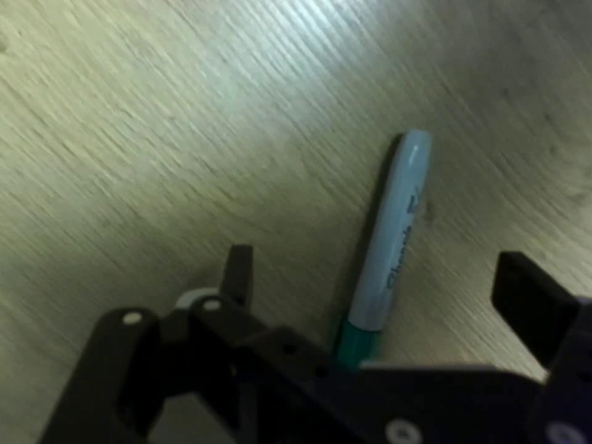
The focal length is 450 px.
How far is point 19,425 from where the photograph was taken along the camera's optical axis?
205 millimetres

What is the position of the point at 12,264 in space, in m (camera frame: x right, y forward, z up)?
(-0.122, 0.190, -0.018)

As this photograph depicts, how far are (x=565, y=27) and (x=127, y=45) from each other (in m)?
0.18

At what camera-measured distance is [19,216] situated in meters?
0.19

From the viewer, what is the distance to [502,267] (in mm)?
158

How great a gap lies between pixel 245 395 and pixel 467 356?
163 millimetres

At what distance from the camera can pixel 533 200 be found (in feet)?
0.70

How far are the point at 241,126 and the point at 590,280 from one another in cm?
18.4

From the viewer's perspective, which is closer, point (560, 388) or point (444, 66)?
point (560, 388)

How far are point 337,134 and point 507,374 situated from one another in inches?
4.92

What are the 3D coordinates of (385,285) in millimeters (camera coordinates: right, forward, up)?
(38, 197, -27)

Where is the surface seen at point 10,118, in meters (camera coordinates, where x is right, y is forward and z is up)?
(-0.115, 0.178, 0.042)

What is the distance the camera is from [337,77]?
191mm

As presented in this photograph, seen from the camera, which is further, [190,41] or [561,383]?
[190,41]

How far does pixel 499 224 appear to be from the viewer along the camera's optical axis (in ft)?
0.70

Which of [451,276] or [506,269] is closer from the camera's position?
[506,269]

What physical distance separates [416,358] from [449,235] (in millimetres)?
63

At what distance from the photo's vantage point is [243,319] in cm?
11.0

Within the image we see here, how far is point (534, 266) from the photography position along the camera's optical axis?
0.14 m

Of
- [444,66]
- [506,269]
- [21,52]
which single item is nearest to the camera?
[506,269]

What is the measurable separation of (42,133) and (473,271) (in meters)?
0.20

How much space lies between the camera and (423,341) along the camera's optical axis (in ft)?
0.73

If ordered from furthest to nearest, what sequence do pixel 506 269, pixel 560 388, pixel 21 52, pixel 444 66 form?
pixel 444 66 → pixel 21 52 → pixel 506 269 → pixel 560 388
